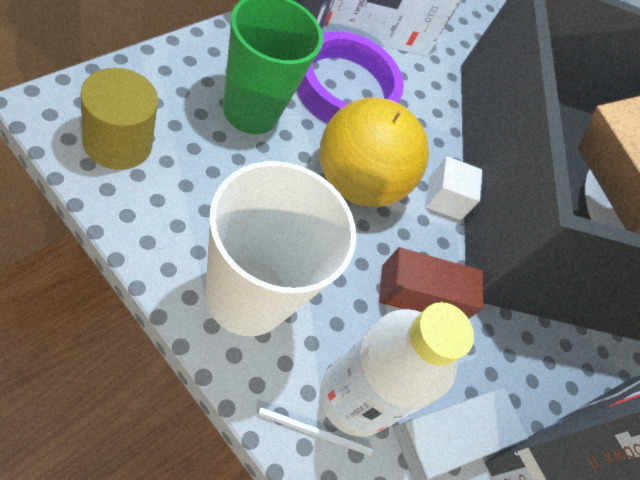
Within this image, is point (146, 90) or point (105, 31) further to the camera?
point (105, 31)

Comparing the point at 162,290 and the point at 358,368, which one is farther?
the point at 162,290

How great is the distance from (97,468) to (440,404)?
0.864 m

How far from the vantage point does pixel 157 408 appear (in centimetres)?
117.9

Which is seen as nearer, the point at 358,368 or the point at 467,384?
the point at 358,368

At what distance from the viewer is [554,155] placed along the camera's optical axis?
42.1cm

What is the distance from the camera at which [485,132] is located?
0.531 meters

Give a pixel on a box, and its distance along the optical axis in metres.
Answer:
(429, 283), 0.446 metres

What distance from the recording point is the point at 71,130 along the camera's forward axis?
455 mm

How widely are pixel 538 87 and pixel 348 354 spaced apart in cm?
24.7

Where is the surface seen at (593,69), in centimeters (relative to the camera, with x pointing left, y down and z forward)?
(-26.3, -16.4, 59.8)

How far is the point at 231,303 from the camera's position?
1.216ft

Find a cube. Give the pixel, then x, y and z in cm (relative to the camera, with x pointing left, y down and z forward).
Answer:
[454, 188], at (-10.8, -4.1, 49.8)

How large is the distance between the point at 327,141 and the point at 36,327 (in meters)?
0.934

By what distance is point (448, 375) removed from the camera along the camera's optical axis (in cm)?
33.4

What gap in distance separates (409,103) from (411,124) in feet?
0.421

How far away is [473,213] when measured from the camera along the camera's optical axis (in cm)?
51.5

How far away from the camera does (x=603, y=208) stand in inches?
22.64

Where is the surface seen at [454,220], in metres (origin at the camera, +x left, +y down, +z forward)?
(-0.114, -0.017, 0.526)
